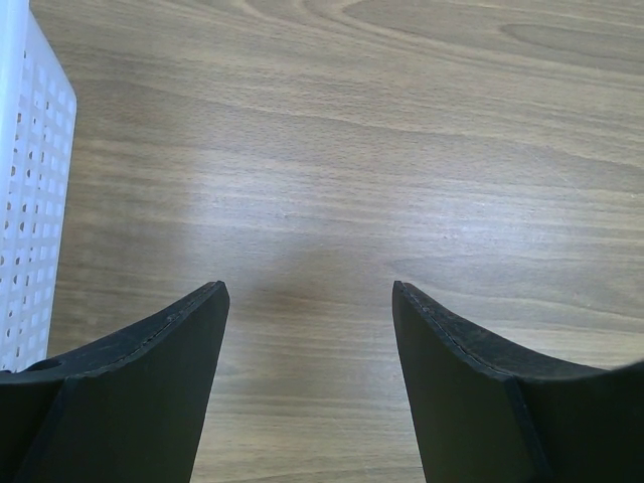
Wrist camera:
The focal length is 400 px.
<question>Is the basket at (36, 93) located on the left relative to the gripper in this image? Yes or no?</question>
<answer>Yes</answer>
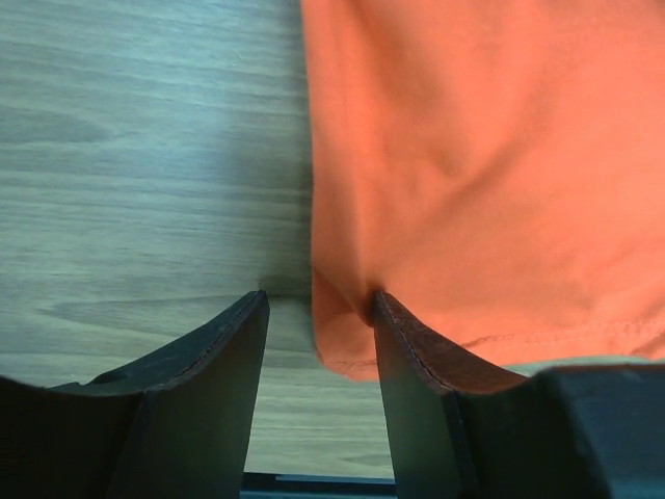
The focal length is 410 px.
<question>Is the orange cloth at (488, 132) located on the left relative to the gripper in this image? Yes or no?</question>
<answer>No</answer>
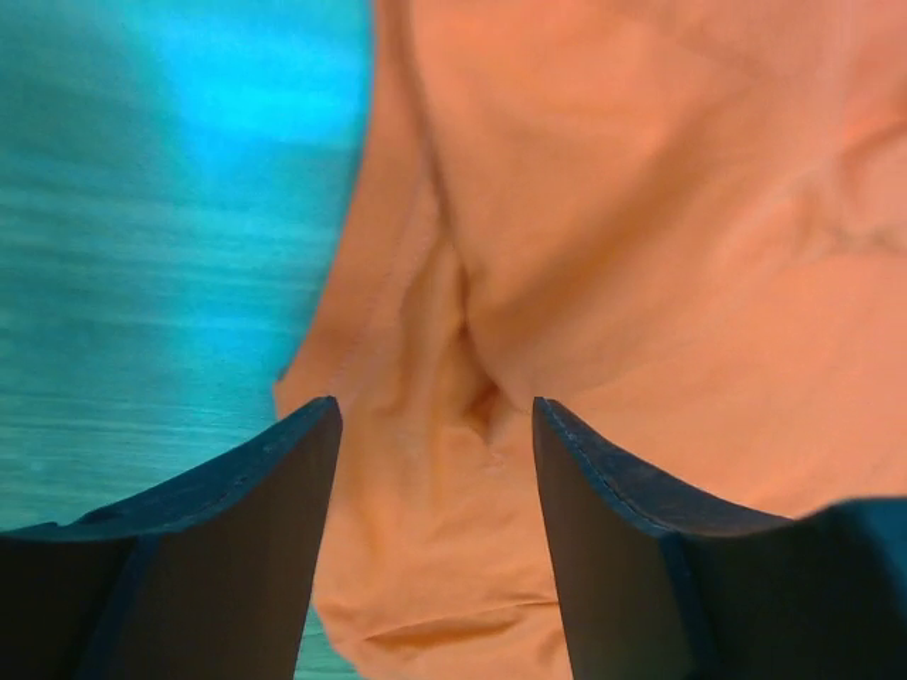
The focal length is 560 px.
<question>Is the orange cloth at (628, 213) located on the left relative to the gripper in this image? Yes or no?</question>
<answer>No</answer>
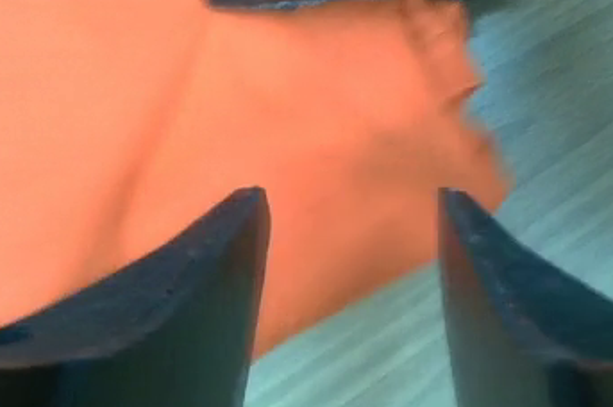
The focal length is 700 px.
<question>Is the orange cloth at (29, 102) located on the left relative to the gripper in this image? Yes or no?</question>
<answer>Yes</answer>
